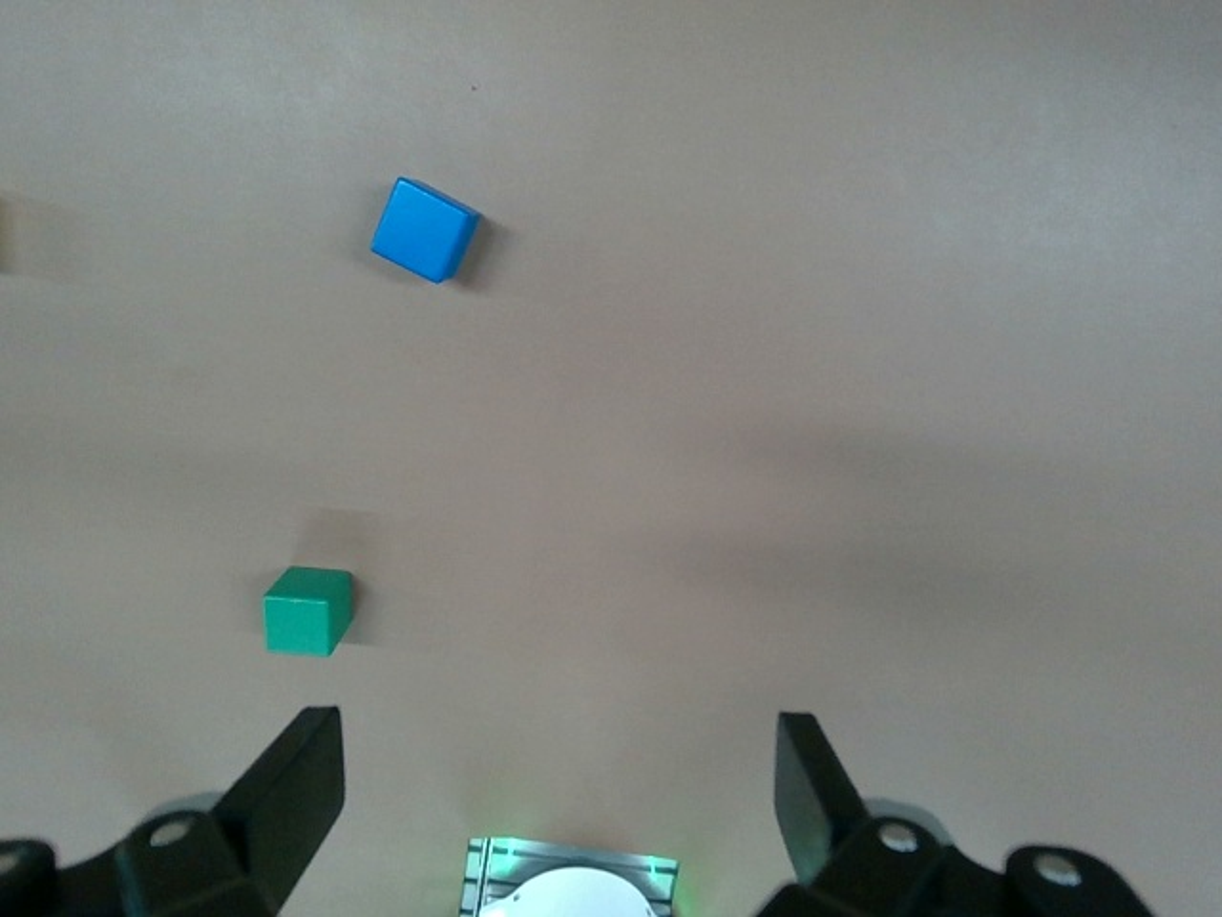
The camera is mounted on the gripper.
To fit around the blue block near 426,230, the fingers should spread 0.054m.
